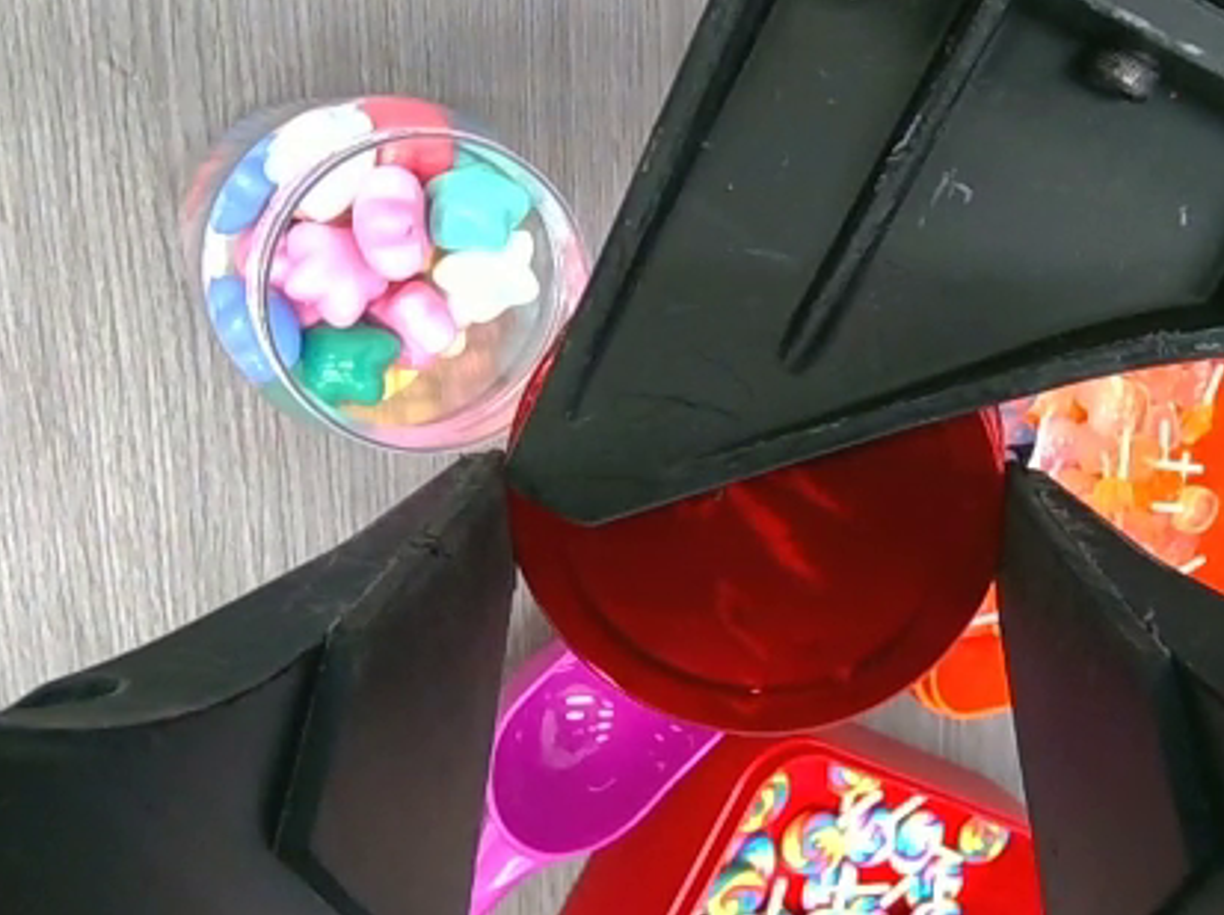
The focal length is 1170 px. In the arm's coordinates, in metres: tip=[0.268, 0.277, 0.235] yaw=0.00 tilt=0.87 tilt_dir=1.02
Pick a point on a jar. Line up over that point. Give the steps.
Jar: pixel (386, 262)
Going straight down, the gripper lands at: (762, 491)
Offset right in the picture ≈ -0.016 m
Offset up in the picture ≈ 0.020 m
Picture right, in the arm's axes = (cos(yaw), sin(yaw)) = (cos(0.00), sin(0.00)) = (1.000, 0.000)
Picture up, in the arm's axes = (-sin(yaw), cos(yaw)) = (0.000, 1.000)
Move = offset right × picture right + offset up × picture up = -0.016 × (1.000, 0.000) + 0.020 × (0.000, 1.000) = (-0.016, 0.020) m
Goal = tip + move = (0.268, 0.277) + (-0.016, 0.020) = (0.252, 0.297) m
Length of the move = √((-0.016)² + 0.020²) = 0.026 m
Lined up before the move (within 0.02 m)? 0.026 ≥ 0.02, so no
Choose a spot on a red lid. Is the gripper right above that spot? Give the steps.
Red lid: pixel (775, 602)
Going straight down, the gripper lands at: (762, 491)
Offset right in the picture ≈ -0.005 m
Offset up in the picture ≈ -0.010 m
Picture right, in the arm's axes = (cos(yaw), sin(yaw)) = (cos(0.00), sin(0.00)) = (1.000, 0.000)
Picture up, in the arm's axes = (-sin(yaw), cos(yaw)) = (0.000, 1.000)
Move = offset right × picture right + offset up × picture up = -0.005 × (1.000, 0.000) + (-0.010) × (0.000, 1.000) = (-0.005, -0.010) m
Goal = tip + move = (0.268, 0.277) + (-0.005, -0.010) = (0.263, 0.267) m
Length of the move = √((-0.005)² + (-0.010)²) = 0.011 m
Lined up (within 0.02 m)? 0.011 < 0.02, so yes
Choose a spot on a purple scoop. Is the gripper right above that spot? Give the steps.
Purple scoop: pixel (585, 759)
Going straight down, the gripper lands at: (762, 491)
Offset right in the picture ≈ 0.053 m, after correcting for the viewing angle (in raw pixels, the point is left of the landing spot)
Offset up in the picture ≈ -0.146 m
Picture right, in the arm's axes = (cos(yaw), sin(yaw)) = (cos(0.00), sin(0.00)) = (1.000, 0.000)
Picture up, in the arm's axes = (-sin(yaw), cos(yaw)) = (0.000, 1.000)
Move = offset right × picture right + offset up × picture up = 0.053 × (1.000, 0.000) + (-0.146) × (0.000, 1.000) = (0.053, -0.146) m
Goal = tip + move = (0.268, 0.277) + (0.053, -0.146) = (0.321, 0.131) m
Length of the move = √(0.053² + (-0.146)²) = 0.155 m
Lined up (within 0.02 m)? 0.155 ≥ 0.02, so no
